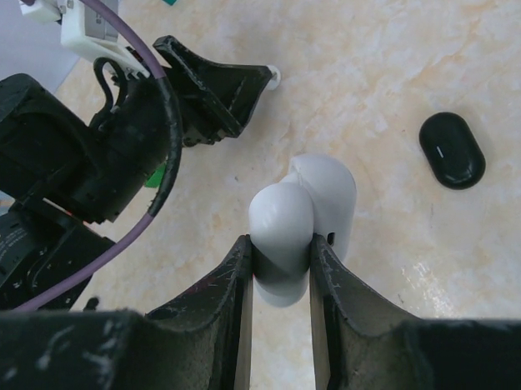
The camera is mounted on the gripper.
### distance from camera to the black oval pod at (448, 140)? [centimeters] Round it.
It's about 29 centimeters away.

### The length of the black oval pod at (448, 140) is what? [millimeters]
About 66 millimeters, I think.

